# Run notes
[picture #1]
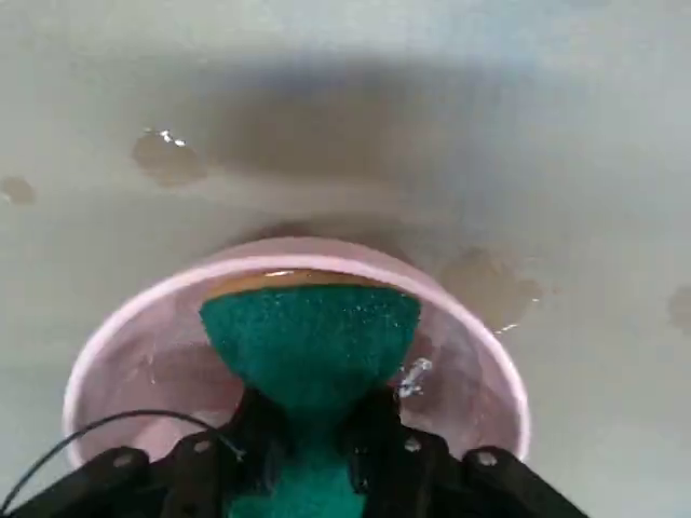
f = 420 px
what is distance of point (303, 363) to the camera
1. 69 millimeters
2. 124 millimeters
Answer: 2.
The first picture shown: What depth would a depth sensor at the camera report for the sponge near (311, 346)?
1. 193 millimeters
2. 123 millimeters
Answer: 2.
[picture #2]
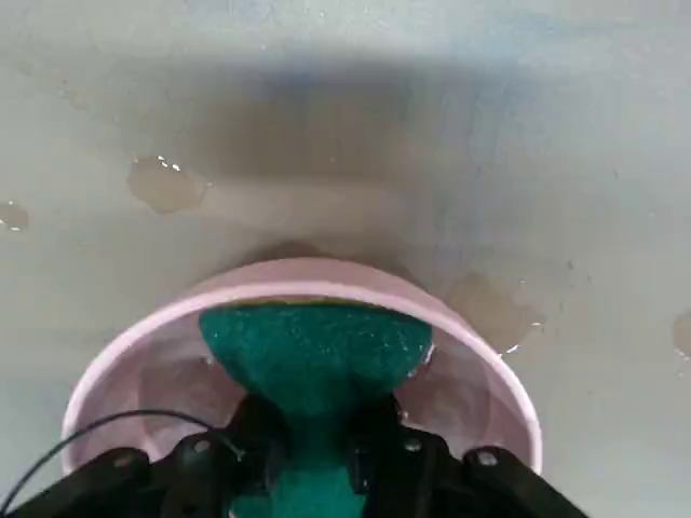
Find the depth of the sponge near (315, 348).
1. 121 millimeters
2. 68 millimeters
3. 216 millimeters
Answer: 1.
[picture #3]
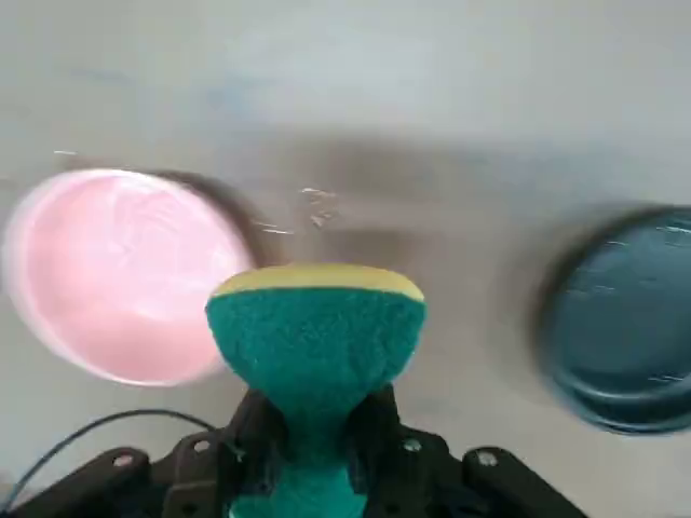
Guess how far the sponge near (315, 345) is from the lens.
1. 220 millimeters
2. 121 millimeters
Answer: 2.
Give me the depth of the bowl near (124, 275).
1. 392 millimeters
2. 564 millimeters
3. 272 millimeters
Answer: 3.
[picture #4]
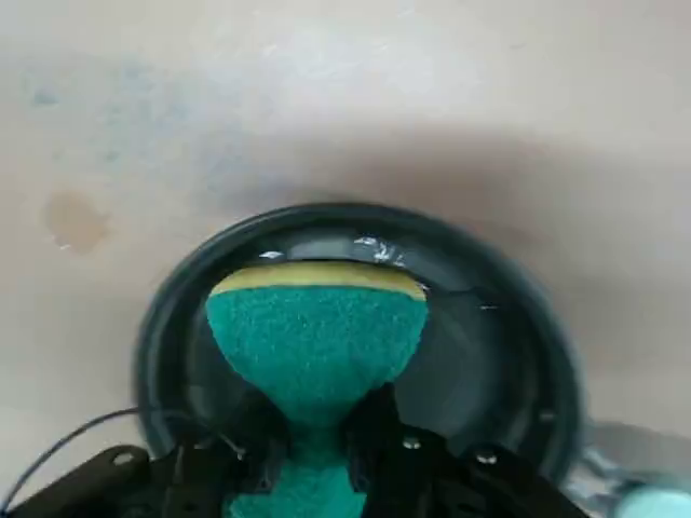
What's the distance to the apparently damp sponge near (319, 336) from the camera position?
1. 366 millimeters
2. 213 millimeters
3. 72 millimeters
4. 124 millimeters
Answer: 4.
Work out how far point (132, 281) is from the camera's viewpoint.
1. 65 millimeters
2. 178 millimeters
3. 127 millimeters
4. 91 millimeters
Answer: 2.
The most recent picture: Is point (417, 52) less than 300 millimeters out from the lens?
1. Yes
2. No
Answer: 1.
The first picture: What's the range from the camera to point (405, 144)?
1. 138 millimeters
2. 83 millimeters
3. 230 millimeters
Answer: 1.
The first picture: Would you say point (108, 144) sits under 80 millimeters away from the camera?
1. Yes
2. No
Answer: 2.
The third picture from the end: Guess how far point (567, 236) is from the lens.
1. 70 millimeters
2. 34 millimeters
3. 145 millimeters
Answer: 3.
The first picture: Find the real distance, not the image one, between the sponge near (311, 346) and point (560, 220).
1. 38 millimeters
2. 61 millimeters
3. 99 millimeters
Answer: 3.
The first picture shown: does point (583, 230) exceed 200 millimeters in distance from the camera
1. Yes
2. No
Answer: 2.
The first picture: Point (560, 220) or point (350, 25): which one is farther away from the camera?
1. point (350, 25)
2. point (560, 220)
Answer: 2.
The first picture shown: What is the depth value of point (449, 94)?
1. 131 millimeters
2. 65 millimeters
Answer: 1.
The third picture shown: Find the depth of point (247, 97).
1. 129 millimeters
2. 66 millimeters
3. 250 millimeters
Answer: 3.
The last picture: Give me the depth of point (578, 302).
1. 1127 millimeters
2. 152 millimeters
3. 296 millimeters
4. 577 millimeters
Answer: 2.
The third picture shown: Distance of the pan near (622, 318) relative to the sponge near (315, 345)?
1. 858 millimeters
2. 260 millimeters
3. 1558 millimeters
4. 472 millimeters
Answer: 2.
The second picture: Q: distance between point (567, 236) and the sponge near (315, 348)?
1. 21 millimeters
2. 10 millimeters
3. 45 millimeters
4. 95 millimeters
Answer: 4.
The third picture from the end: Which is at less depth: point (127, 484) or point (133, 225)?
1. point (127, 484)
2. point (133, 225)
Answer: 1.
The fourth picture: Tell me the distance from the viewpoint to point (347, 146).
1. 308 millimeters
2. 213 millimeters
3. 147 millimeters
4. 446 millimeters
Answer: 3.
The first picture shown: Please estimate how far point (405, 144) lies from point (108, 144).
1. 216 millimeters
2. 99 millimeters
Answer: 2.
